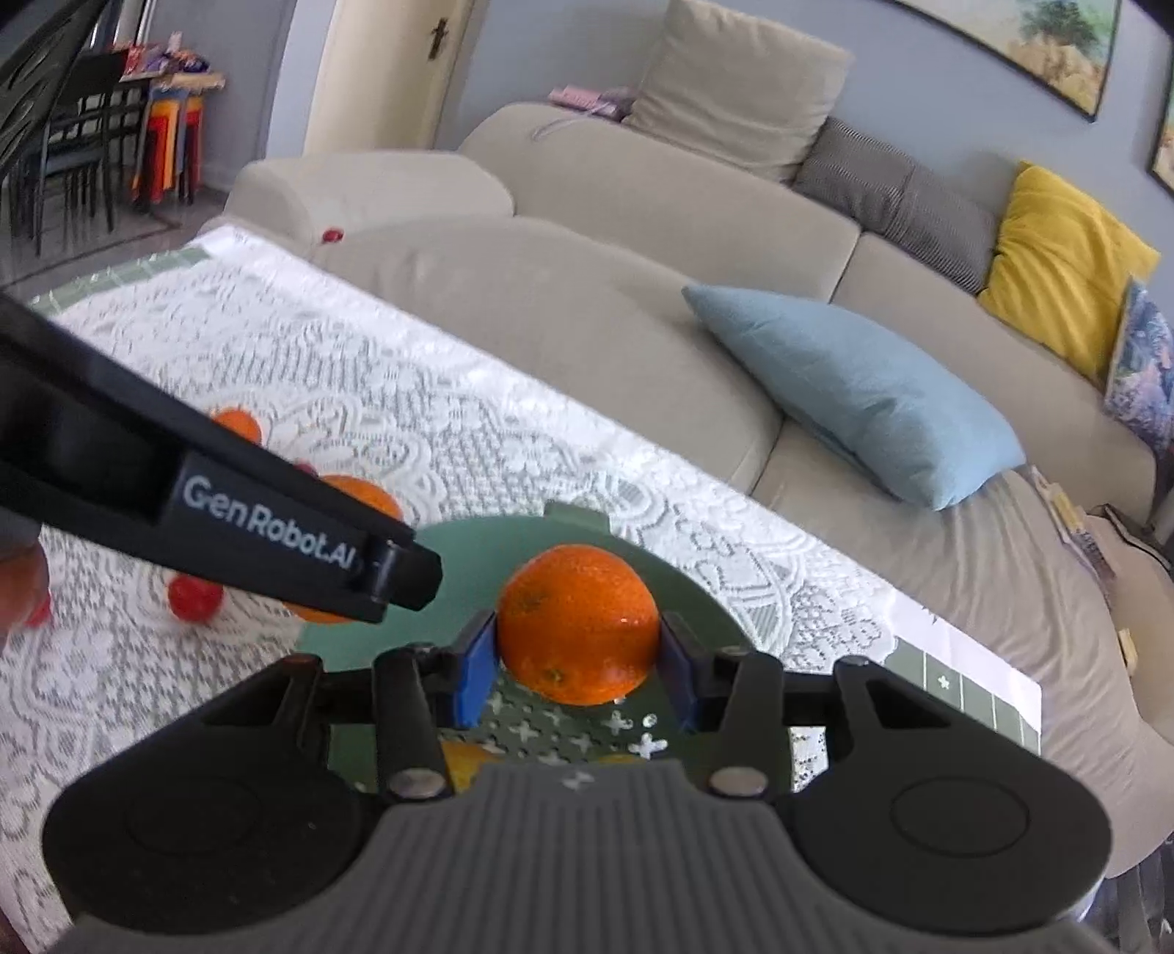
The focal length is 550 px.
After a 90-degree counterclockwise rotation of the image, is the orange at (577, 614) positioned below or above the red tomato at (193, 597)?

Above.

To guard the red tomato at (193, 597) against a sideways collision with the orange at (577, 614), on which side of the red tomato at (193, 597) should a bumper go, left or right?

Right.

